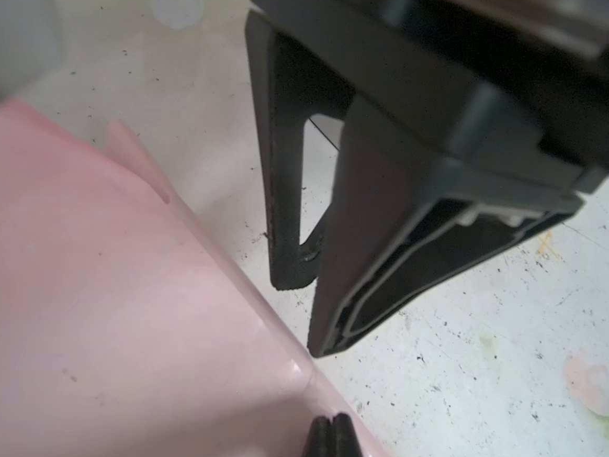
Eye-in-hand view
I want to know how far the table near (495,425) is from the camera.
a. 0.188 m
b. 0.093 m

a.

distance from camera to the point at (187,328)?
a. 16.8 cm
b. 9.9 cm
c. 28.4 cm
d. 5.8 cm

b.

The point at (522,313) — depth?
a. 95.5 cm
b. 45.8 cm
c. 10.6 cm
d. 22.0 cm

d.

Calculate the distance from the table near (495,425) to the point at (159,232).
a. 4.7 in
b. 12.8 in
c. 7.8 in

c.

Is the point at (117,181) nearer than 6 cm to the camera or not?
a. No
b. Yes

a.

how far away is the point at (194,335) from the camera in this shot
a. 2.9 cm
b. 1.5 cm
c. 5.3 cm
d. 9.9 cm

d.

